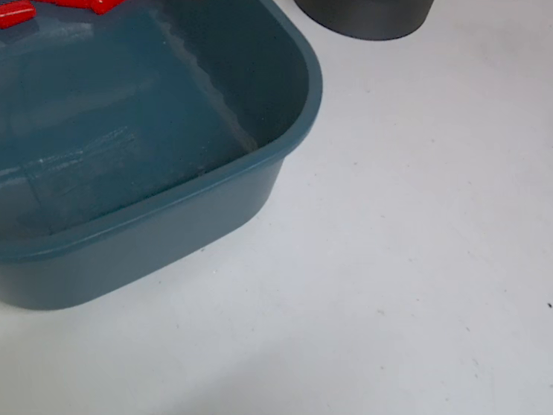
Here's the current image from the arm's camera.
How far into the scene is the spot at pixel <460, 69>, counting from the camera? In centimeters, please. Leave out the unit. 32.5
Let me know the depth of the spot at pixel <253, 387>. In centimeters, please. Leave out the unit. 19.5
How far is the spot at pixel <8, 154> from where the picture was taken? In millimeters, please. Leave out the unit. 229
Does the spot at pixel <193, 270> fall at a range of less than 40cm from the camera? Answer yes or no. Yes.
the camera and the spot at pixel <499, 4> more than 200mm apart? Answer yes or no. Yes.
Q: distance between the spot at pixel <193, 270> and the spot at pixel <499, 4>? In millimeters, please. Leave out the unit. 302
